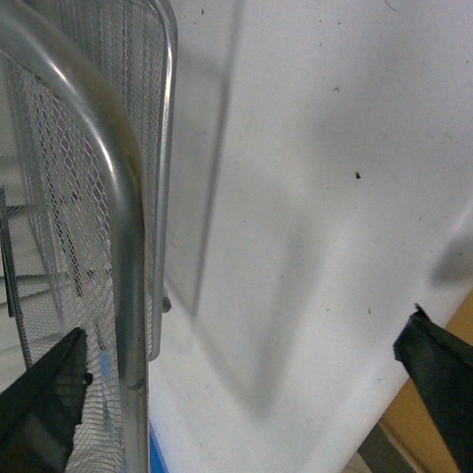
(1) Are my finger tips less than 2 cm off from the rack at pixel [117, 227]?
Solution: nope
